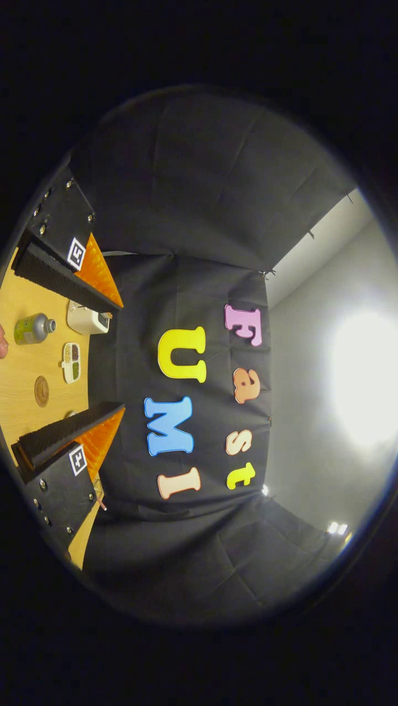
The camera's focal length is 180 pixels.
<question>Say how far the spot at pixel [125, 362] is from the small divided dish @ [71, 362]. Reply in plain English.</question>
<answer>Best guess: 33.0 centimeters.</answer>
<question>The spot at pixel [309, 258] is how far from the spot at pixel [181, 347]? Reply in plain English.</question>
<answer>It's about 199.8 centimeters.</answer>
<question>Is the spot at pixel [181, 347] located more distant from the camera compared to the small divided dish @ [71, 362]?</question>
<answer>Yes</answer>
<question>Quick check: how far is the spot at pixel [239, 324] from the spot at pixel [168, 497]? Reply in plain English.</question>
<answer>About 120.5 centimeters, straight-line.</answer>
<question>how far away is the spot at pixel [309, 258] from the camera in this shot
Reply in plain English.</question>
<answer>It's 140.2 centimeters away.</answer>
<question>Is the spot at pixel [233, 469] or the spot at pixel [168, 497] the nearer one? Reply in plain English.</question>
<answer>That would be the spot at pixel [168, 497].</answer>
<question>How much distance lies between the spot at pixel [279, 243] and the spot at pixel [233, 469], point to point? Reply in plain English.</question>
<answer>Best guess: 153.6 centimeters.</answer>
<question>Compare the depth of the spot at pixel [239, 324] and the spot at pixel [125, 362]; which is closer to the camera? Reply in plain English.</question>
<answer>That would be the spot at pixel [125, 362].</answer>
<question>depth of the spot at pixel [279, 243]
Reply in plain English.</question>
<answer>Roughly 85.2 centimeters from the viewpoint.</answer>
